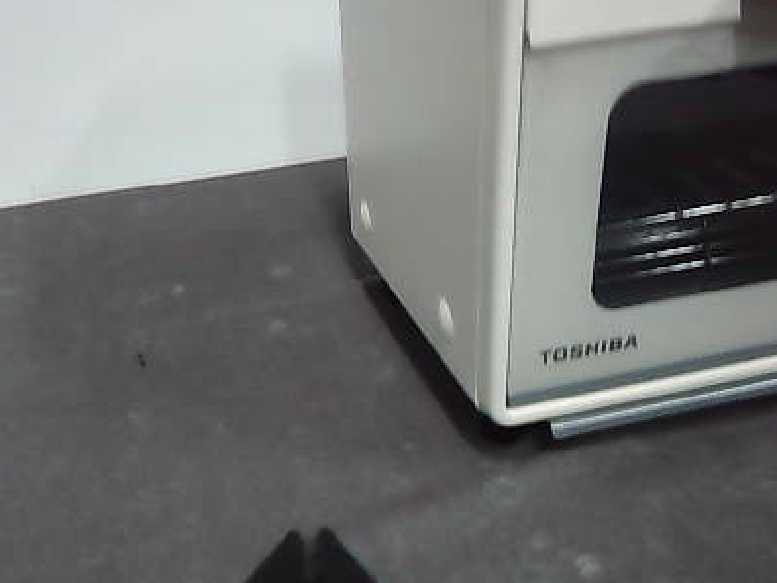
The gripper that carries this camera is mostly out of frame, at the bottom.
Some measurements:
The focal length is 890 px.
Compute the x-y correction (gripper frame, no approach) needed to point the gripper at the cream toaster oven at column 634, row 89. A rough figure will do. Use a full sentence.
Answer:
Aligning the claw with the cream toaster oven at column 634, row 89 in the tool frame takes 11 cm right and 4 cm up.
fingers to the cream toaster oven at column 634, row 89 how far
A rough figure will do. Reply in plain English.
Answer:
Straight-line range from the fingertips to the cream toaster oven at column 634, row 89: 24 cm.
